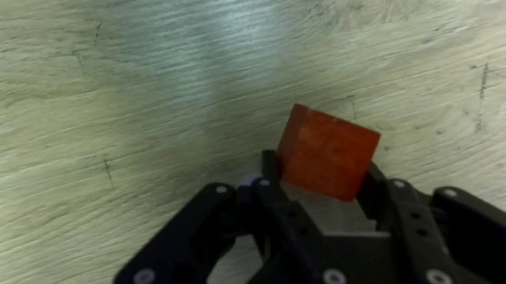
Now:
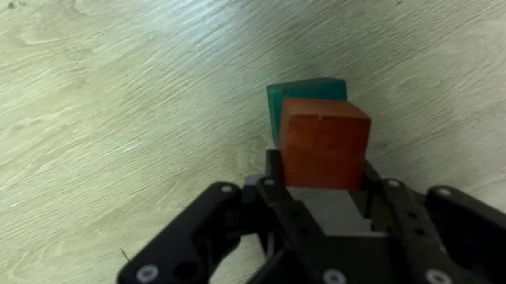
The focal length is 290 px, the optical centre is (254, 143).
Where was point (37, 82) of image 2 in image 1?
out of view
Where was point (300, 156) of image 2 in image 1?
moved
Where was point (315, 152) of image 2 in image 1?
moved
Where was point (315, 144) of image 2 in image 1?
moved
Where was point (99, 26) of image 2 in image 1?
out of view
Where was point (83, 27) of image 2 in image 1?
out of view
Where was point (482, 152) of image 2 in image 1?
out of view
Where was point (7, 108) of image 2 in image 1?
out of view
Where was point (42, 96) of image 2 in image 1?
out of view
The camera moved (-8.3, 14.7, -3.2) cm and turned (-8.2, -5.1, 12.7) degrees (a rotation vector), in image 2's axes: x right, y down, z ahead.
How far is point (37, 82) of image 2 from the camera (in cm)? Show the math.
Match in image 1: out of view, so can't triangulate
Depth ≈ 23.2 cm
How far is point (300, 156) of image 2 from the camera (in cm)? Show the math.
Match in image 1: it moved, so can't triangulate
Depth ≈ 14.8 cm
